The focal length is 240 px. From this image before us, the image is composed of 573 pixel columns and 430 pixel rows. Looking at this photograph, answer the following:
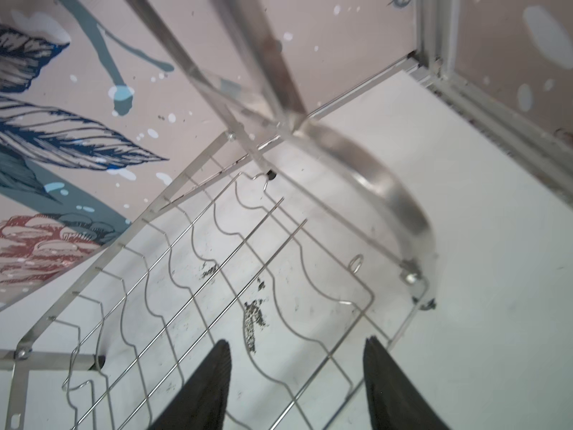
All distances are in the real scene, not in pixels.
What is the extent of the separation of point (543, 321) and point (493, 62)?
274mm

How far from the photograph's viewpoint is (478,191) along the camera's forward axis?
0.688 ft

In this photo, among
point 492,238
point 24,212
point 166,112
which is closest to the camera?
point 492,238

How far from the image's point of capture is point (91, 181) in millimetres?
401

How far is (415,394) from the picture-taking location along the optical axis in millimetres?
65

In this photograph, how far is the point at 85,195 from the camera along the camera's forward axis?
0.415m

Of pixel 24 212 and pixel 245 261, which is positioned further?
pixel 24 212

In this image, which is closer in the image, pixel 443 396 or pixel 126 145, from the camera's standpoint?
pixel 443 396

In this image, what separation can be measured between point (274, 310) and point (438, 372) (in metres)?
0.142

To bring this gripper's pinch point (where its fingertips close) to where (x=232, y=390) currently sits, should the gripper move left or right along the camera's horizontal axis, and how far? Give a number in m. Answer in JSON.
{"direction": "left", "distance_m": 0.053}

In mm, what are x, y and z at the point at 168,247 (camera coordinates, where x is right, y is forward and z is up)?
(-173, 366, -45)

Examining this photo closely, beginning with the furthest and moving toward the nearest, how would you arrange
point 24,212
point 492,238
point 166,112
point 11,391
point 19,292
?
point 19,292 > point 24,212 > point 166,112 > point 11,391 > point 492,238

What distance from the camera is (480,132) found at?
0.769 feet

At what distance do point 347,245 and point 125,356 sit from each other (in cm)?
29.2

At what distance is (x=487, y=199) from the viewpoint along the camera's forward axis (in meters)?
0.204

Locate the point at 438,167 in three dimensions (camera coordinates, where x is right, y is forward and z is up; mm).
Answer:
(154, 237, 45)

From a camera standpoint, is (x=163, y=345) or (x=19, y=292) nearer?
(x=163, y=345)

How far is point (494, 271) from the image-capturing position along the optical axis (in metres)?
0.179

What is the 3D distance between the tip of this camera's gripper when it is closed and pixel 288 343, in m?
0.142

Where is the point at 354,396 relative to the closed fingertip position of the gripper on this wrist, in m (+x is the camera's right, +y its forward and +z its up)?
(0.049, 0.089, -0.080)

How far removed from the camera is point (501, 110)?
28.5cm

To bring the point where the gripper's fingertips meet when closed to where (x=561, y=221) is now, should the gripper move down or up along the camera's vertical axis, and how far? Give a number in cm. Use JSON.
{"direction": "up", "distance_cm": 4.4}

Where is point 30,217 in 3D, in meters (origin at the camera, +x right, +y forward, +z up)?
(-0.426, 0.422, -0.004)

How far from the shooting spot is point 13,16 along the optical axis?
25.6 cm

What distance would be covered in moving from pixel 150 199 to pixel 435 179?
443 millimetres

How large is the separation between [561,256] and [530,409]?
10.0 centimetres

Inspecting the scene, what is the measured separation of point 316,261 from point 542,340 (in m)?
0.171
